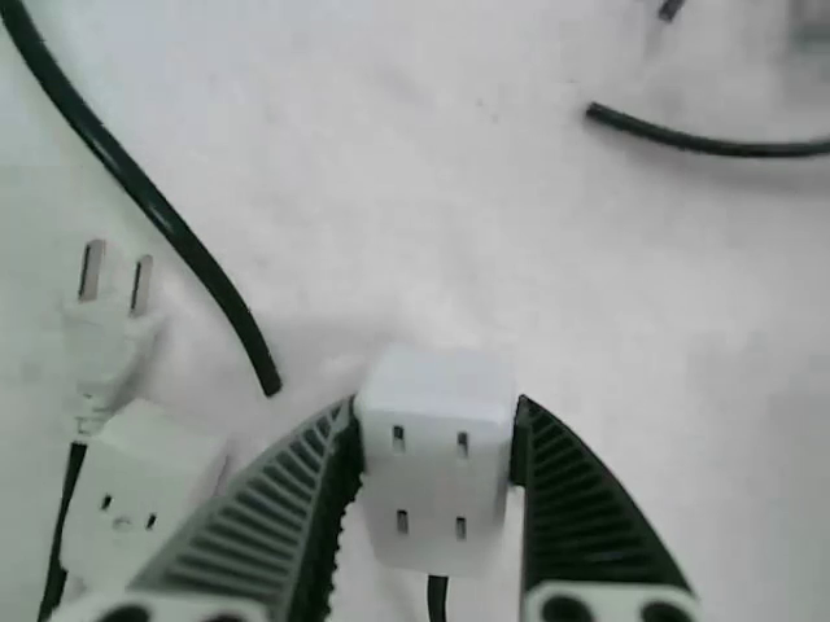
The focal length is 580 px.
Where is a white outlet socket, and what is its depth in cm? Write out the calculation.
Location: (435, 486)
Opposite edges: (363, 455), (509, 467)
Size in the image = √((509 − 363)² + (467 − 455)²) = 146 px
Physical size ≈ 2.9 cm
Depth = focal length × physical size / size in the image = 580 × 2.9 / 146 = 11.5 cm
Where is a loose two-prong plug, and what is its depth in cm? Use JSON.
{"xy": [108, 312], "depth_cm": 15.9}
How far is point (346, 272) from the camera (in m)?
0.151
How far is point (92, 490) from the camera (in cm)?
15.7
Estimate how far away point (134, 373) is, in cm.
16.3
